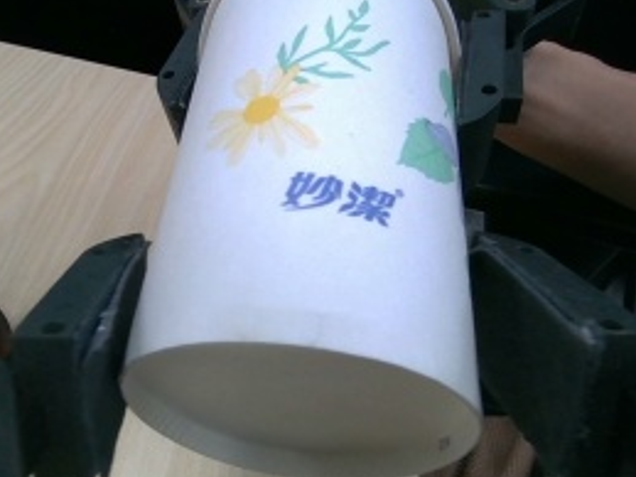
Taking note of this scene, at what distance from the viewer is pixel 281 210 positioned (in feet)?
0.246

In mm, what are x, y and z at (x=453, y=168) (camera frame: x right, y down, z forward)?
(23, -12, 94)

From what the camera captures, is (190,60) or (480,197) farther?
(480,197)

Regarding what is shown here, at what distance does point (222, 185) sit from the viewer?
3.15 inches

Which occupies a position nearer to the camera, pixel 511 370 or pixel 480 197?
pixel 511 370

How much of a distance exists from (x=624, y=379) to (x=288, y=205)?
46 millimetres

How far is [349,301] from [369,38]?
0.049m

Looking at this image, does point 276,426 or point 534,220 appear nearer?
point 276,426

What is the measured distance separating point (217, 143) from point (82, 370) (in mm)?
41

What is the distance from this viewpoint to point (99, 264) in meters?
0.080

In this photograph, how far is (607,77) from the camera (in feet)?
0.995

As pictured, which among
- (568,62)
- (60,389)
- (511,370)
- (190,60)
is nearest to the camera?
(60,389)

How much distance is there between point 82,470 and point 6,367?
17 millimetres

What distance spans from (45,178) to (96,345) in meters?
0.305

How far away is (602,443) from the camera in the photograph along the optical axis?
7.0cm

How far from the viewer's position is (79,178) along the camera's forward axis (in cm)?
33.7

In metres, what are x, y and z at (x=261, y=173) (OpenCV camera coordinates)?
(-0.009, -0.010, 0.079)

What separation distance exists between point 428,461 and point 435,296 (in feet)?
0.111

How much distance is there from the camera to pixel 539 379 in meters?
0.077

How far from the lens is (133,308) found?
78 mm

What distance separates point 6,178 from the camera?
0.317 m

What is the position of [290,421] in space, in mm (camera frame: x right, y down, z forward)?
(-5, 30, 87)

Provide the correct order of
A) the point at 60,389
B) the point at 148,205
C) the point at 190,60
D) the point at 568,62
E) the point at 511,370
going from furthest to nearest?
1. the point at 148,205
2. the point at 568,62
3. the point at 190,60
4. the point at 511,370
5. the point at 60,389
